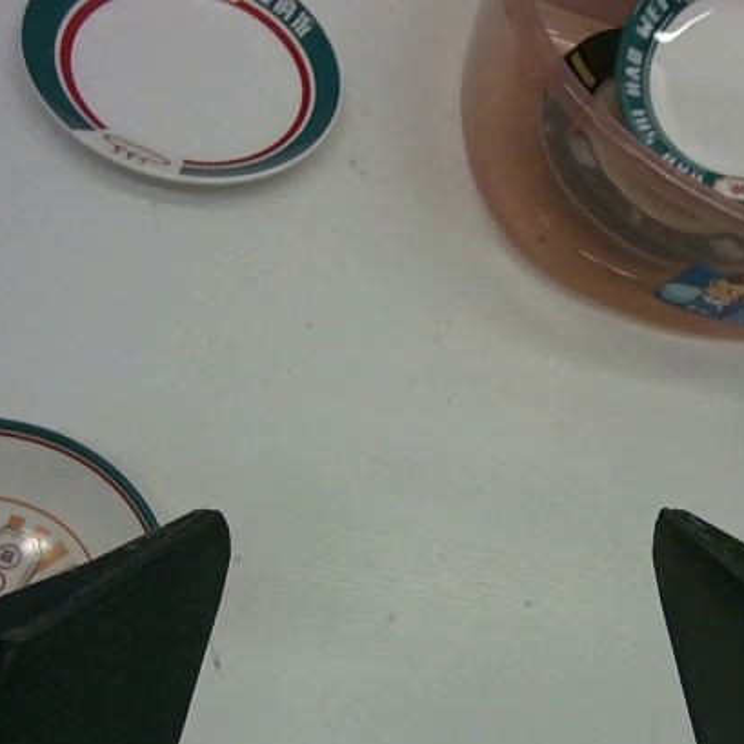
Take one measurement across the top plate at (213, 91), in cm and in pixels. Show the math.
Actual span ≈ 18.5 cm
Opposite edges: (39, 91), (339, 91)
Apparent span = 339 − 39 = 300 px
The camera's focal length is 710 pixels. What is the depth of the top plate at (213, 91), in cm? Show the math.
Distance from the camera = focal length × actual span / apparent span = 710 × 18.5 / 300 = 43.8 cm
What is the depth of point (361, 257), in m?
0.469
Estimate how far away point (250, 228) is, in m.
0.451
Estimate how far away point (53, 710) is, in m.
0.087
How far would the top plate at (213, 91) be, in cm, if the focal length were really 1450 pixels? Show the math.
Distance from the camera = focal length × actual span / apparent span = 1450 × 18.5 / 300 = 89.4 cm
